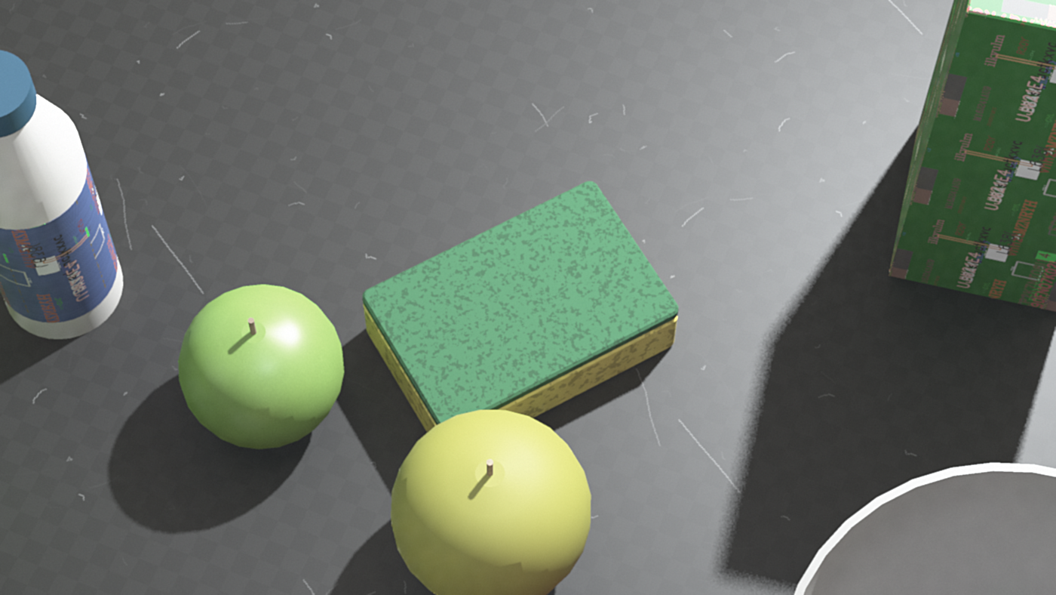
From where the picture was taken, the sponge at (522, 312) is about 94 centimetres away.
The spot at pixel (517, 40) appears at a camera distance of 104 centimetres.
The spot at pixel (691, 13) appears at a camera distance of 104 centimetres.
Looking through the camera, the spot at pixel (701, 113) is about 102 centimetres away.
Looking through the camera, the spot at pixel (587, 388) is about 95 centimetres away.
